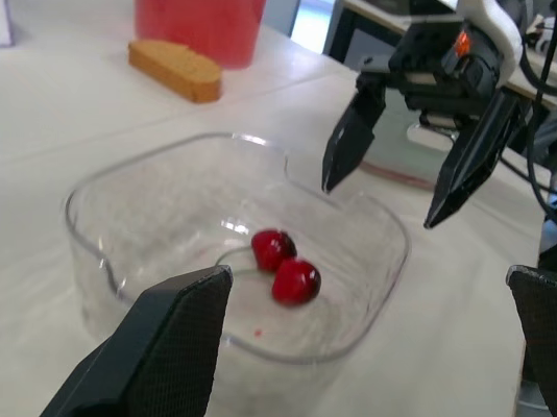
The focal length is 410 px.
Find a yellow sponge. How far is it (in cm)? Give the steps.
Location: (174, 69)
Edges: (129, 42), (221, 91)
Size in pixels = √((221 − 129)² + (91 − 42)²) = 104 px
True size ≈ 11.7 cm
Depth = focal length × true size ÷ size in pixels = 410 × 11.7 ÷ 104 = 46.1 cm
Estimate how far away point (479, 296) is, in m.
0.355
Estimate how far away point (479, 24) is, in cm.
21.3
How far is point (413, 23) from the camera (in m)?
0.231
